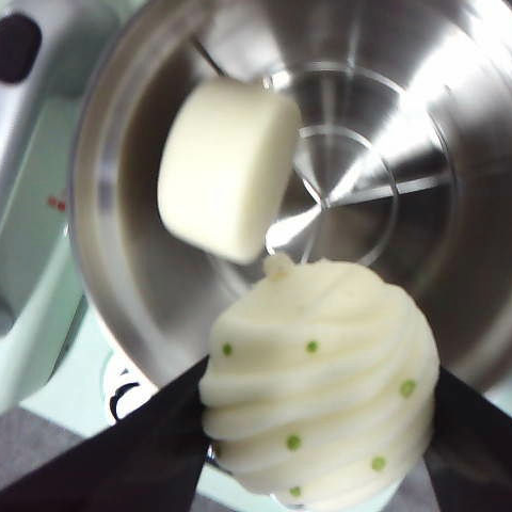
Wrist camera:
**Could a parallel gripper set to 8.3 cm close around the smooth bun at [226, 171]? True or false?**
True.

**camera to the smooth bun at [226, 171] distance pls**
15.4 cm.

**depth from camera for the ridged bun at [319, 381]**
9.1 cm.

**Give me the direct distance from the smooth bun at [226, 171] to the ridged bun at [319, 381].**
8.6 cm.

